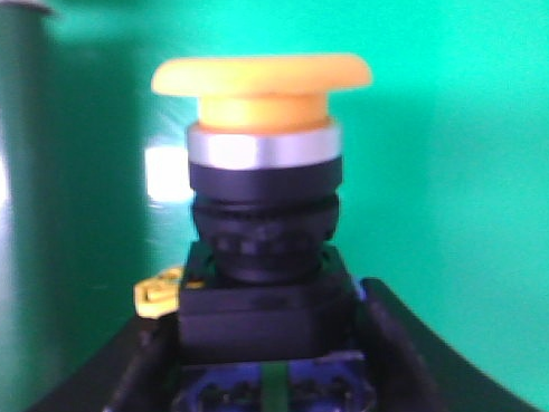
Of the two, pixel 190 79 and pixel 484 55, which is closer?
pixel 190 79

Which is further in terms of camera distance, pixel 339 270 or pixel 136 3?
pixel 136 3

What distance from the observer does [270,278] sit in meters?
0.094

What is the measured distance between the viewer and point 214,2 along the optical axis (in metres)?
0.194

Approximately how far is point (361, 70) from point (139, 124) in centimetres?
12.2

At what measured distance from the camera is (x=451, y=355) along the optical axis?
0.086 metres

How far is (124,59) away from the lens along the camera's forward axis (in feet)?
0.636

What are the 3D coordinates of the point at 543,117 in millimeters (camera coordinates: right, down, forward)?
(98, -32, 202)

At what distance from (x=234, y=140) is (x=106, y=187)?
121 millimetres

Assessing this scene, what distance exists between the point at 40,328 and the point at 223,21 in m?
0.119

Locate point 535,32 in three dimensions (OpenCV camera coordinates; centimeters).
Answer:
(9.4, -6.3, 20.0)

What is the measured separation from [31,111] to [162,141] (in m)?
0.068

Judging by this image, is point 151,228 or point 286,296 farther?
point 151,228

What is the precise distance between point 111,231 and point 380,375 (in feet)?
0.420

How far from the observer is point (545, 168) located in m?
0.203

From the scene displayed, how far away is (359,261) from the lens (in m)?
0.203

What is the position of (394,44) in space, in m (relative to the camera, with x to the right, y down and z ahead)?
(0.043, -0.059, 0.198)

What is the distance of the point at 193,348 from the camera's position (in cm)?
9.4

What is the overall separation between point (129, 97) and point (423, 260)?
12.2 centimetres

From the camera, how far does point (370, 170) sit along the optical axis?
0.201 meters

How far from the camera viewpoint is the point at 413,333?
0.300 ft
